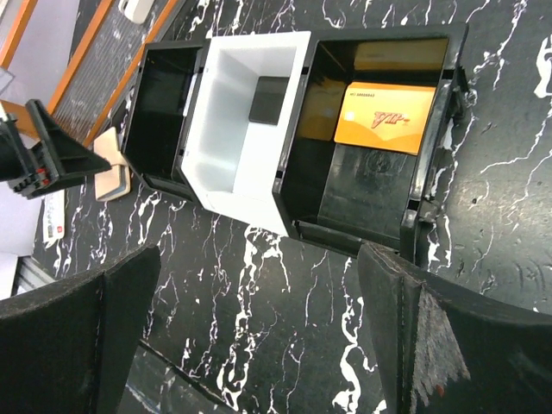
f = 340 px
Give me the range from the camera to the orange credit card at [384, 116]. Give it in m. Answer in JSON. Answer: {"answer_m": 0.310}
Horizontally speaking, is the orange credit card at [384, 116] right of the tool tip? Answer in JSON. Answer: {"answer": true}
